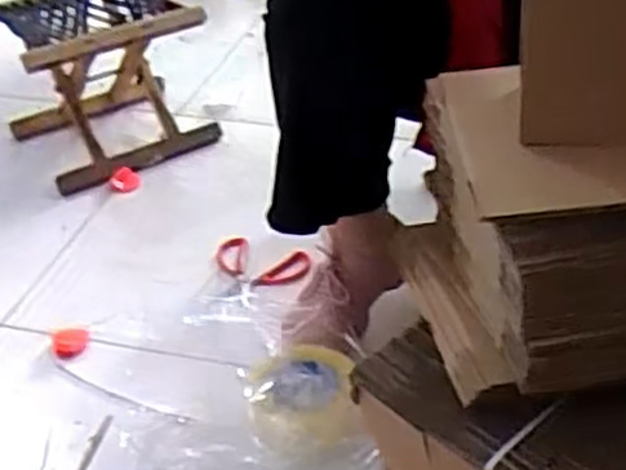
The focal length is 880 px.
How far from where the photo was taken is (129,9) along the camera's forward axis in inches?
65.13

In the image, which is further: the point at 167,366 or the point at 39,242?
the point at 39,242

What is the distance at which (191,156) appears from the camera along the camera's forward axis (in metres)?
1.631

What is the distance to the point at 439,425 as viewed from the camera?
29.80 inches

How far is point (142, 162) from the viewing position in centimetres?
164.6

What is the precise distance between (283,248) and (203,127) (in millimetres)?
473

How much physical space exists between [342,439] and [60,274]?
0.652 metres

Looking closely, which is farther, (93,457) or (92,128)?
(92,128)

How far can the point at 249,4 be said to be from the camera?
222.2 centimetres

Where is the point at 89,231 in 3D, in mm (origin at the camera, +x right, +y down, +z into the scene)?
(-367, -5, 1487)

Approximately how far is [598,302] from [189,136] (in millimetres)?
1108

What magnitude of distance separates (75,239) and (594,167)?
38.54 inches

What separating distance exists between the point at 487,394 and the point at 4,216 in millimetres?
1130

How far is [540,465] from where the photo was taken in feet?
2.365

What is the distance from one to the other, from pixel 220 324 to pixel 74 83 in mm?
738

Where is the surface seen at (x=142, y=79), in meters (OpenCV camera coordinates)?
(-0.322, -0.295, 1.711)

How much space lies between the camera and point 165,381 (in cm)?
115.8

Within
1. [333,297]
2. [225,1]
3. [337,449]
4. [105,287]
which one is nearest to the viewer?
[337,449]

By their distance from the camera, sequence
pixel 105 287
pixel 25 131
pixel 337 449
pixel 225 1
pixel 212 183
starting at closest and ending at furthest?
pixel 337 449, pixel 105 287, pixel 212 183, pixel 25 131, pixel 225 1

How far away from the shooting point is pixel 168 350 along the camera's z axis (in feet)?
3.863

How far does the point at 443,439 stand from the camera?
75.2 centimetres

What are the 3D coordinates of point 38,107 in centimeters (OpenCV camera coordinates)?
(-52.0, -24.1, 172.5)

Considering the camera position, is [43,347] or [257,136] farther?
[257,136]
